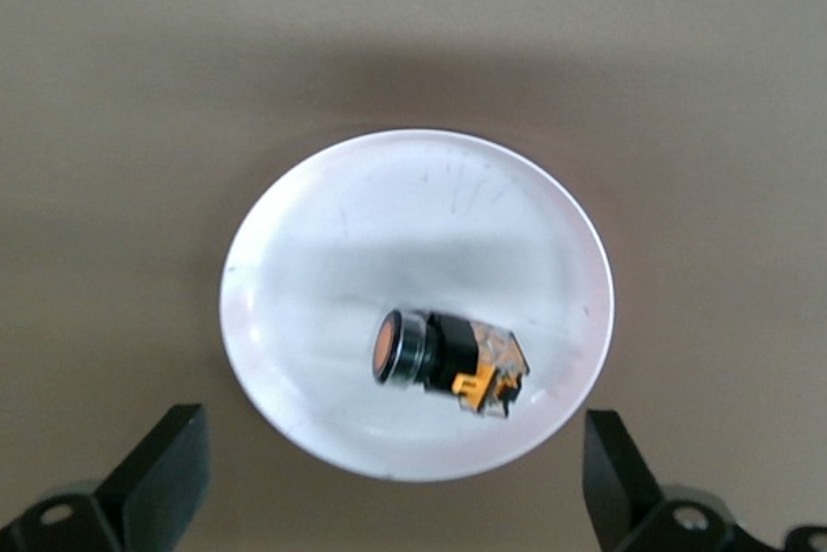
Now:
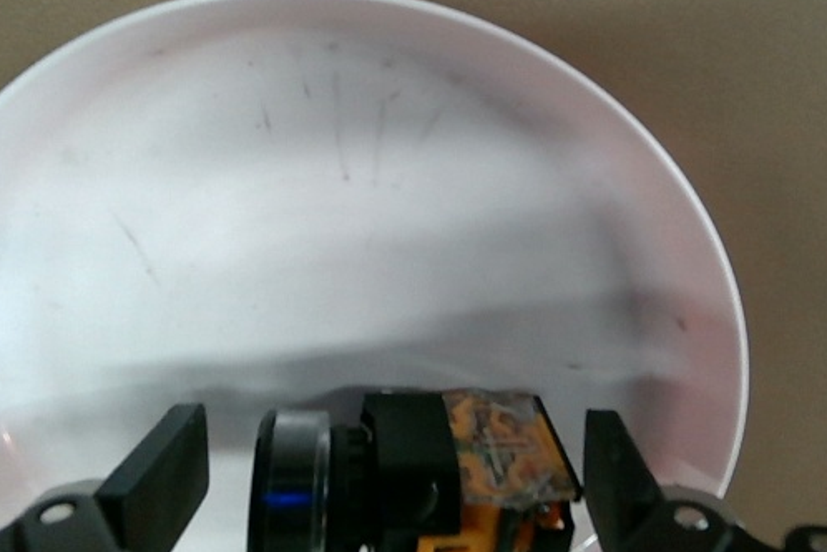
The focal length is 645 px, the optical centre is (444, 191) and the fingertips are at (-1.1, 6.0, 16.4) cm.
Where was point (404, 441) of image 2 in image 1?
[455, 335]
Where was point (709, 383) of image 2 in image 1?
[592, 342]
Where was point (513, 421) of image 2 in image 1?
[500, 339]
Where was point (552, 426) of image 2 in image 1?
[517, 344]
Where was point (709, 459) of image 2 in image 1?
[583, 378]
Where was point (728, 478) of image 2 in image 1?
[588, 389]
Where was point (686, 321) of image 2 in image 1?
[588, 311]
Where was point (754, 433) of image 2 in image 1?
[607, 372]
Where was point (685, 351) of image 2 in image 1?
[584, 326]
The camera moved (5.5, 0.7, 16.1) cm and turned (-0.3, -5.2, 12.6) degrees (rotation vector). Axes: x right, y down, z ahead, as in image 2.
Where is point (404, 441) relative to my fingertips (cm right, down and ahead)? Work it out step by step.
Same point in image 1: (455, 335)
Lens distortion: small
Without the rotation = (455, 335) rotated by (0.3, 5.2, -12.6) degrees = (544, 320)
Parallax in x = 544 − 404 = 140 px
Pixels from centre = 544 − 444 = 100 px
Depth = (focal length × move right − pixels from centre × move ahead) / parallax = (645 × 5.5 − 100 × 16.1) / 140 = (3547.5 − 1610) / 140 = 1937.5 / 140 = 13.8 cm
Right of the camera = (x − centre x) × depth / focal length = (404 − 444) × 13.8 / 645 = -0.9 cm
Down from the camera = (y − centre y) × depth / focal length = (441 − 191) × 13.8 / 645 = 5.3 cm
From the fingertips = (right, down, depth) − fingertips = (-0.9, 5.3, 13.8) − (-1.1, 6.0, 16.4) = (0.2, -0.7, -2.6) cm
Between the fingers? yes
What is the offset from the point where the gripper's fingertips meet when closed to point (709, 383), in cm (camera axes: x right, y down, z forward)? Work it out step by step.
Same point in image 1: (592, 342)
Lens distortion: small
Without the rotation = (592, 342) rotated by (0.3, 5.2, -12.6) degrees = (685, 299)
Parallax in y = 299 − 383 = -84 px
Pixels from centre = 299 − 191 = 108 px
Depth = (focal length × move down − pixels from centre × move ahead) / parallax = (645 × 0.7 − 108 × 16.1) / (-84) = (451.5 − 1738.8) / (-84) = -1287.3 / (-84) = 15.3 cm
Right of the camera = (x − centre x) × depth / focal length = (709 − 444) × 15.3 / 645 = 6.3 cm
Down from the camera = (y − centre y) × depth / focal length = (383 − 191) × 15.3 / 645 = 4.6 cm
From the fingertips = (right, down, depth) − fingertips = (6.3, 4.6, 15.3) − (-1.1, 6.0, 16.4) = (7.4, -1.4, -1.1) cm
Between the fingers? no
